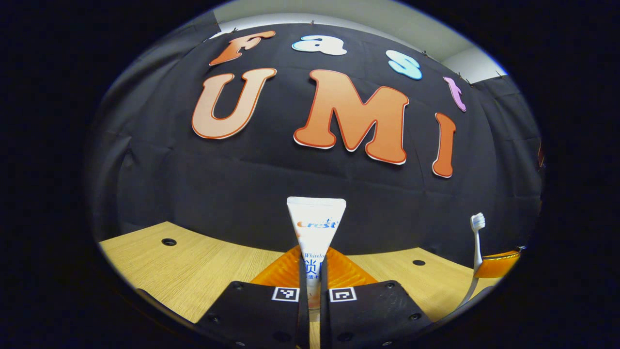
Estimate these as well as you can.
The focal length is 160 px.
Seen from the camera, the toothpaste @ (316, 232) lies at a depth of 11.1 centimeters.
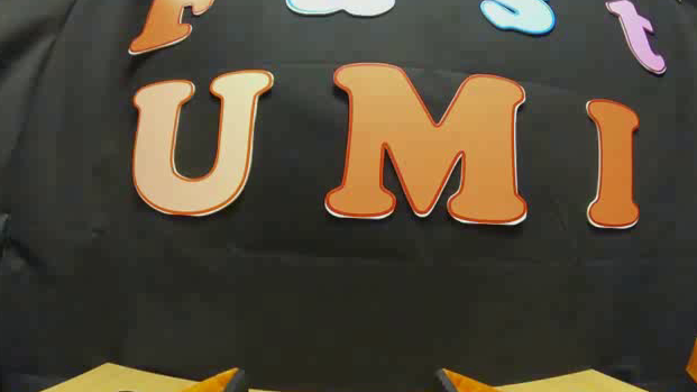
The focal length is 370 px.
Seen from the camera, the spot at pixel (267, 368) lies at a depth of 62.3 centimeters.
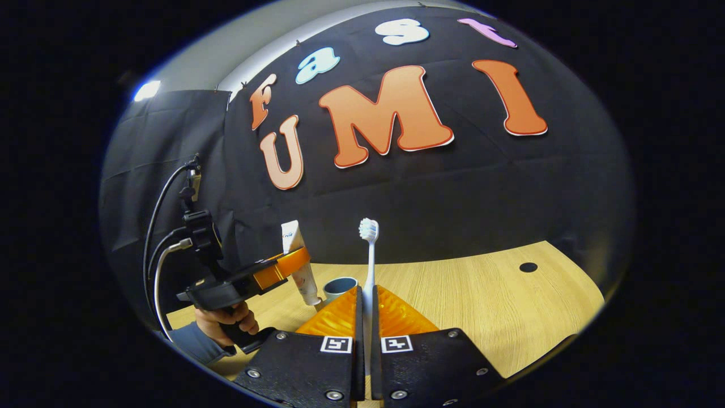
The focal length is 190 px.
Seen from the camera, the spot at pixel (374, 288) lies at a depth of 13.5 centimeters.
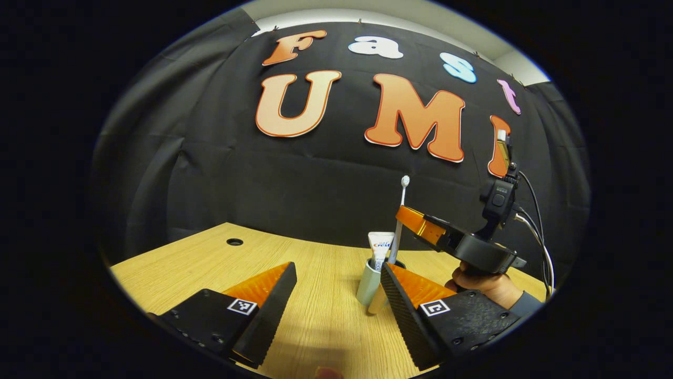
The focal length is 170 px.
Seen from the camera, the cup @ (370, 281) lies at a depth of 26.2 centimeters.
